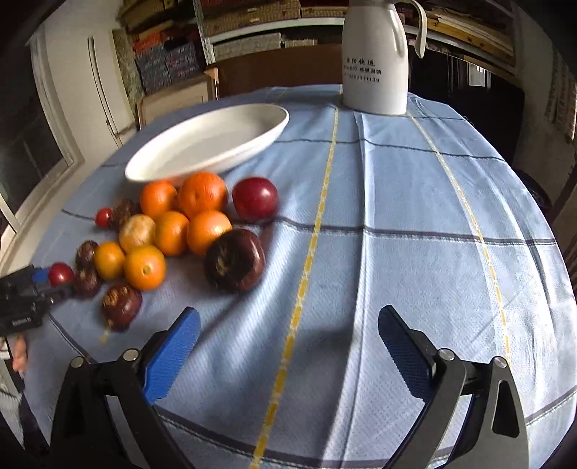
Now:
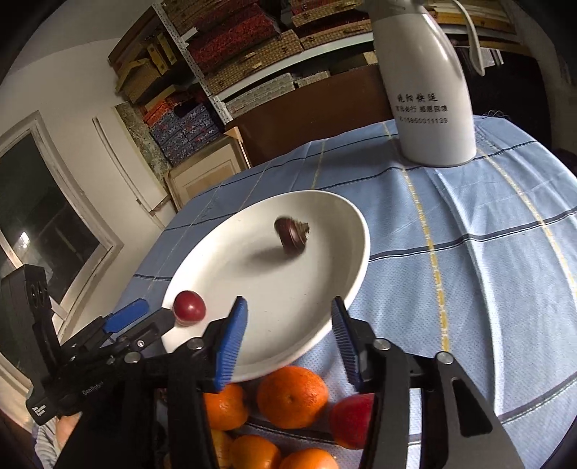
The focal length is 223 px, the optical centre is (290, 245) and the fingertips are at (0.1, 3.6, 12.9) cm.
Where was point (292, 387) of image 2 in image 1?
[198, 186]
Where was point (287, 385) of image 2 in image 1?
[193, 186]
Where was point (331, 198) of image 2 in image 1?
[271, 107]
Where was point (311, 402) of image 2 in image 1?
[209, 199]
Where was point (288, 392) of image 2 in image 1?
[194, 191]
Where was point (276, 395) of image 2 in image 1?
[185, 195]
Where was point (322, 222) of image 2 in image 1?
[258, 117]
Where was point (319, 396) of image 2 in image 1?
[215, 196]
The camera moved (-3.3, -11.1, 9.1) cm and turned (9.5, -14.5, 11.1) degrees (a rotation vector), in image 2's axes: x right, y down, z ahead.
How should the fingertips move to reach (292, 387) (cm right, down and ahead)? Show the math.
Same point in image 1: (198, 186)
Lens distortion: too large to triangulate
Estimated depth ~ 11.7 cm
Right of the camera ~ 0.1 cm
Down from the camera ~ 8.7 cm
Offset = (right, down, depth) - fingertips = (0.1, 8.7, 11.7) - (0.1, 3.6, 12.9) = (0.0, 5.1, -1.2) cm
Between the fingers? no
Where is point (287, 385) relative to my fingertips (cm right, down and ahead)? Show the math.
Same point in image 1: (193, 186)
Lens distortion: too large to triangulate
Estimated depth ~ 11.8 cm
Right of the camera ~ -0.2 cm
Down from the camera ~ 8.7 cm
Offset = (right, down, depth) - fingertips = (-0.2, 8.7, 11.8) - (0.1, 3.6, 12.9) = (-0.3, 5.1, -1.1) cm
Between the fingers? no
